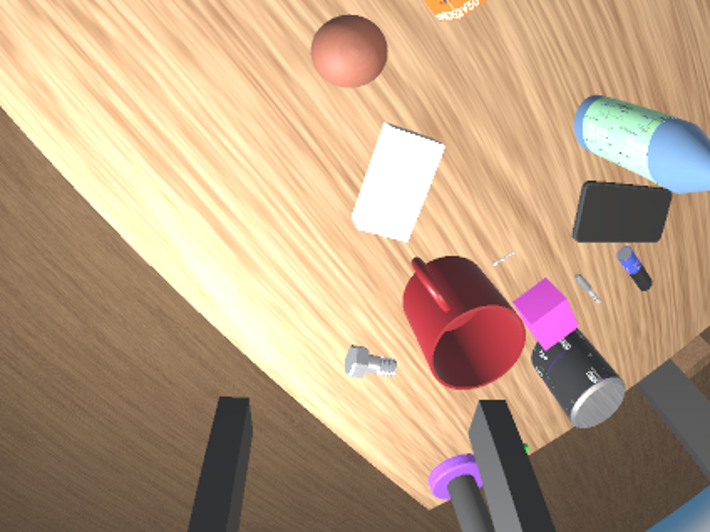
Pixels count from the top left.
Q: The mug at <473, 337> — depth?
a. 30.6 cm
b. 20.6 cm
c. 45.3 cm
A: c
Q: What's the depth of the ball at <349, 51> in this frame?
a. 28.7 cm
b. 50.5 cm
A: a
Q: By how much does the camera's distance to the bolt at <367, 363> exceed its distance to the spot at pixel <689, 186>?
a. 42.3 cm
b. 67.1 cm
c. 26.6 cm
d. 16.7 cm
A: d
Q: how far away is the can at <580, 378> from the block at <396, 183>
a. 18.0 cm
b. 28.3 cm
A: b
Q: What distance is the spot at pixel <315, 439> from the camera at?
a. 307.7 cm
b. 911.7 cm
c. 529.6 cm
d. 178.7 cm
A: d
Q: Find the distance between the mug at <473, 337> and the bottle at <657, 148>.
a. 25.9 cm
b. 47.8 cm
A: a
